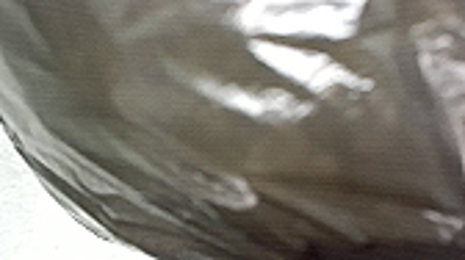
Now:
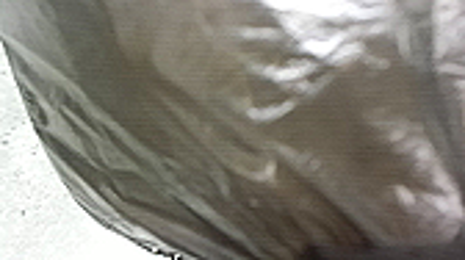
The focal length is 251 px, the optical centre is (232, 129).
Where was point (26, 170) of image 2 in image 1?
out of view
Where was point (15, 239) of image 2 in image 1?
out of view
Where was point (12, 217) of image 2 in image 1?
out of view
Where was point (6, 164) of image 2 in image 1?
out of view
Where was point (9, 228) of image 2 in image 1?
out of view
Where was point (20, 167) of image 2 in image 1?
out of view
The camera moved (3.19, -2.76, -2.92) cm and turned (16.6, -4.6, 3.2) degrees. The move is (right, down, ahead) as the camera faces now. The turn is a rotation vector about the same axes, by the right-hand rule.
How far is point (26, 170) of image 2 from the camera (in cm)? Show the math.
In image 1: out of view, so can't triangulate
Depth ≈ 62.7 cm
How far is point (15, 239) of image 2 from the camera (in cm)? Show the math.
In image 1: out of view, so can't triangulate
Depth ≈ 61.6 cm
